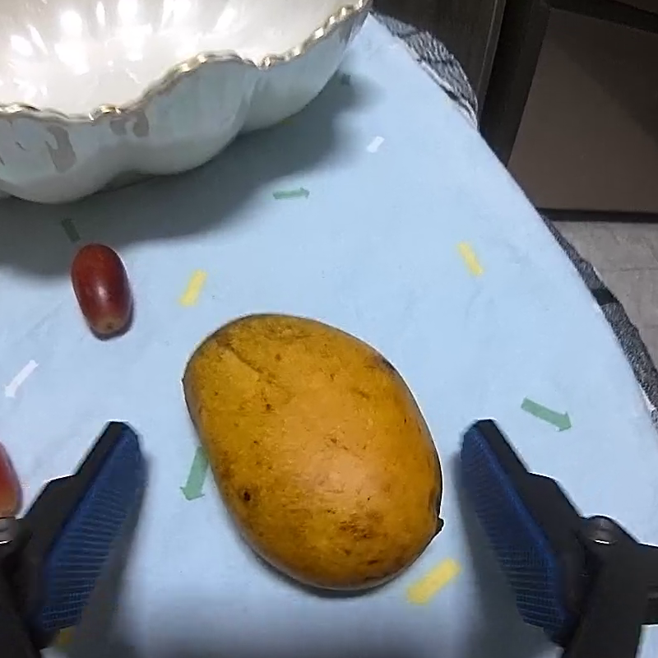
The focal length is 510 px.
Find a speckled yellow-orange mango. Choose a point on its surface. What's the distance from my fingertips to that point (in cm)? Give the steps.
Where the fingertips would meet: at (304, 428), depth ≈ 12.9 cm
Speckled yellow-orange mango: at (313, 435), depth ≈ 9.3 cm
Forward = object depth − fingertip depth = 9.3 − 12.9 = -3.6 cm
Right of the fingertips ≈ 0.1 cm
Down from the fingertips ≈ -0.9 cm
Total distance = √(forward² + right² + down²) = √((-3.6)² + 0.1² + (-0.9)²) = 3.7 cm
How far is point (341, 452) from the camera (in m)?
0.09
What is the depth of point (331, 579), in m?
0.09
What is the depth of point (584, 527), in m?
0.07
